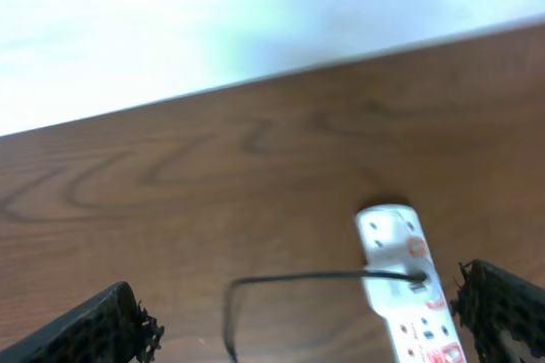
What is the projected distance from the fingertips to the socket strip along the approach direction?
Answer:
16.5 cm
For alignment with the socket strip, is a left correction of the hand required?
Answer:
nope
In the wrist cam view, is the socket strip up or down from where the gripper points, and by how much?
Answer:
16.8 cm down
